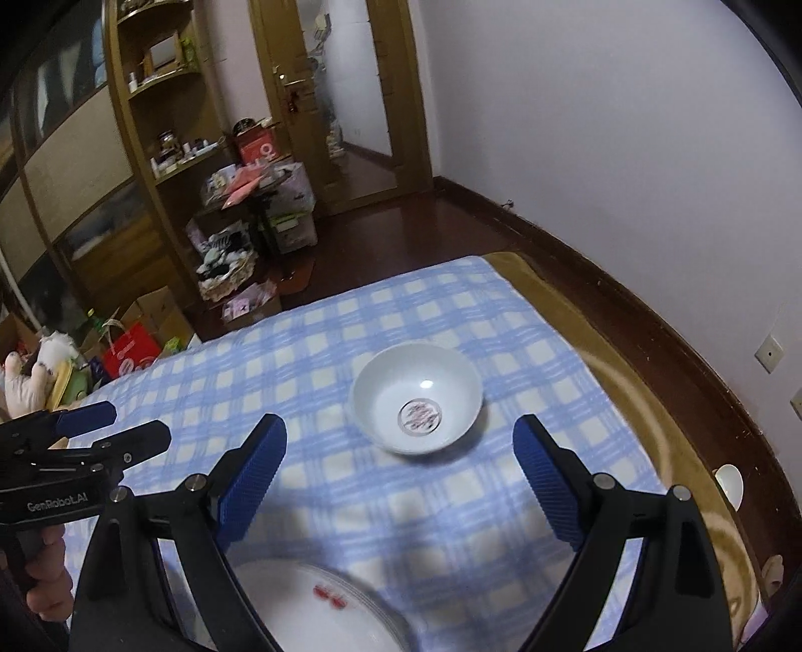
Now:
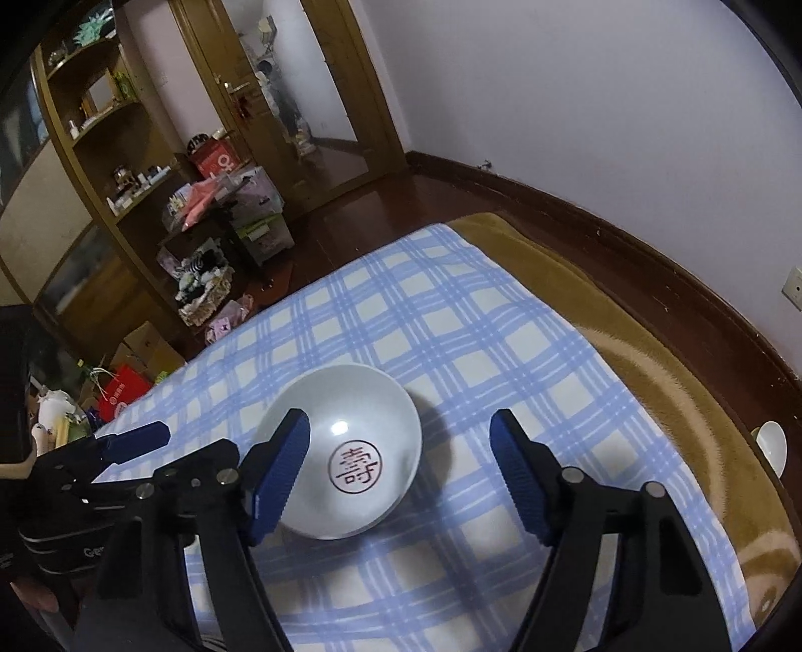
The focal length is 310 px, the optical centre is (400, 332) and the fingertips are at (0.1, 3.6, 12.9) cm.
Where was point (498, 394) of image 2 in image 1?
[519, 381]
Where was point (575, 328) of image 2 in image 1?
[573, 348]
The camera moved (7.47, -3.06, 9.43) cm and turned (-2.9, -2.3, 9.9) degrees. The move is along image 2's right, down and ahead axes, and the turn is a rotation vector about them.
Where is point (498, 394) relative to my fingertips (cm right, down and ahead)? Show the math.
Match in image 1: (519, 381)
Lens distortion: small
With the camera's turn undone = (519, 381) rotated by (2.9, 2.3, -9.9) degrees = (538, 343)
Parallax in y = 343 - 394 = -51 px
Pixels from centre = 343 - 332 = 11 px
Depth = (focal length · move down - pixels from centre · move ahead) / parallax = (310 · (-3.06) - 11 · 9.43) / (-51) = (-948.6 - 103.73) / (-51) = -1052.33 / (-51) = 20.6 cm
Right of the camera ≈ 6.9 cm
Down from the camera ≈ 4.3 cm
Offset = (right, down, depth) - fingertips = (6.9, 4.3, 20.6) - (0.1, 3.6, 12.9) = (6.8, 0.7, 7.7) cm
Between the fingers? no
